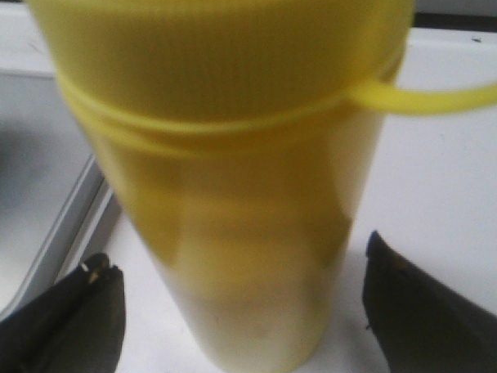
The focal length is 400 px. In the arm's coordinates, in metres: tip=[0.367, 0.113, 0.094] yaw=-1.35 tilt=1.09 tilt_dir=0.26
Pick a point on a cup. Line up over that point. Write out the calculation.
Cup: at (229, 103)
Going straight down, the gripper lands at: (243, 280)
Gap right in the picture ≈ 0.004 m
Gap up in the picture ≈ -0.004 m
Picture right, in the arm's axes = (cos(yaw), sin(yaw)) = (cos(-1.35), sin(-1.35)) = (0.219, -0.976)
Picture up, in the arm's axes = (-sin(yaw), cos(yaw)) = (0.976, 0.219)
Move = gap right × picture right + gap up × picture up = 0.004 × (0.219, -0.976) + (-0.004) × (0.976, 0.219) = (-0.003, -0.005) m
Target = tip + move = (0.367, 0.113) + (-0.003, -0.005) = (0.364, 0.108) m
Length of the move = √((-0.003)² + (-0.005)²) = 0.006 m
Lined up before moving (within 0.02 m)? 0.006 < 0.02, so yes
